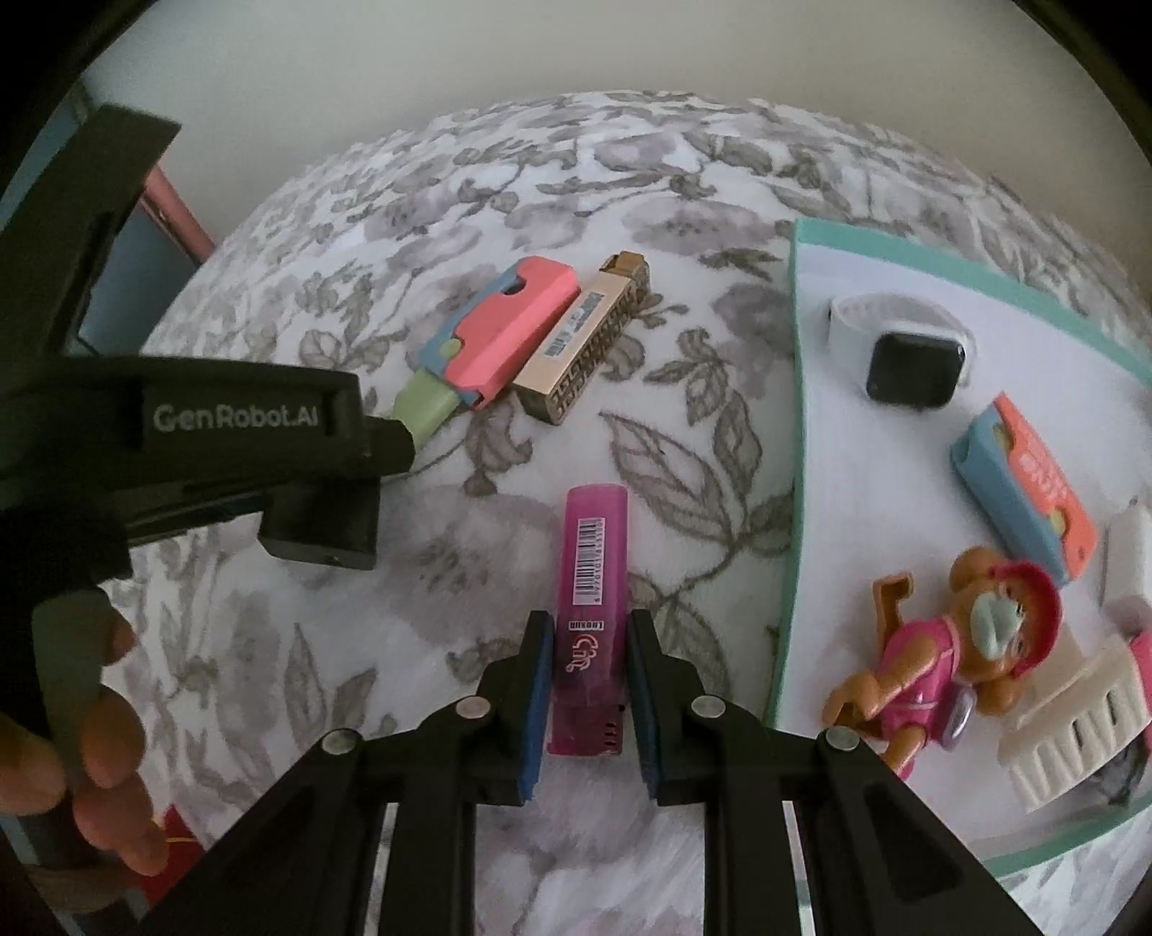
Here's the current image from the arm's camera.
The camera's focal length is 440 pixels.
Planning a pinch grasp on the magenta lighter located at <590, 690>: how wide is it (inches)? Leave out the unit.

0.7

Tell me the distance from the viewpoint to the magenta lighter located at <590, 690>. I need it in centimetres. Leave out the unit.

10.4

